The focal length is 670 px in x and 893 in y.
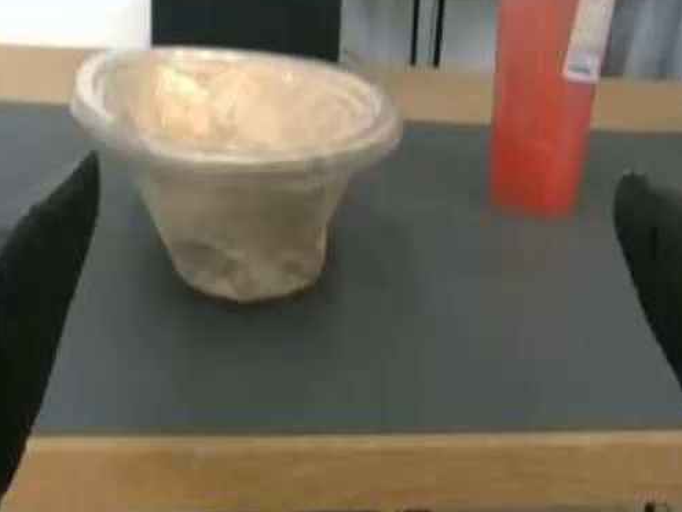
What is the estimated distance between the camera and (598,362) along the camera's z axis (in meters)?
0.302

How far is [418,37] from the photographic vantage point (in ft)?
9.555

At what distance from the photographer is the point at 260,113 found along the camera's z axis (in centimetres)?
39.7

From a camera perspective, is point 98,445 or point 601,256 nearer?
point 98,445

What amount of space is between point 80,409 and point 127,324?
0.168ft

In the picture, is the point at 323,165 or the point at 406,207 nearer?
the point at 323,165

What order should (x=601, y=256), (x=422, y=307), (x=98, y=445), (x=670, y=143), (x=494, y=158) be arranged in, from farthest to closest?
(x=670, y=143), (x=494, y=158), (x=601, y=256), (x=422, y=307), (x=98, y=445)

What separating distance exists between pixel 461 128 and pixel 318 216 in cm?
34.4

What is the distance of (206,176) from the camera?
0.242 metres

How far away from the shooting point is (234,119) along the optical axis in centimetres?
39.8

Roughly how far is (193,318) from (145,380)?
0.043 metres

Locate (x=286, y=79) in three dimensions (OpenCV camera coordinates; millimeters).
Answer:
(-33, -81, 399)

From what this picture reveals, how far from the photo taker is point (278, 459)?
0.246 metres

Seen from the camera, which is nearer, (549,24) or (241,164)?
(241,164)

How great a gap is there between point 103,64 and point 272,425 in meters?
0.182

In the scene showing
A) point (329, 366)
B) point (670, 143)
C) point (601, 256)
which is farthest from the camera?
point (670, 143)

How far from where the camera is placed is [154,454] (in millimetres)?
238

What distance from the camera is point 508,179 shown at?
17.32 inches

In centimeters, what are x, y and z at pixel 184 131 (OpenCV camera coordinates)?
(-9.2, -5.5, 38.6)

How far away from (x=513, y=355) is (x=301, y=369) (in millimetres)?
95

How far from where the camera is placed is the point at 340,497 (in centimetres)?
25.5

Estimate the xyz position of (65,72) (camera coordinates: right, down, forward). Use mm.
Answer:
(-291, -146, 681)

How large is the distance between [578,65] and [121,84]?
0.880ft
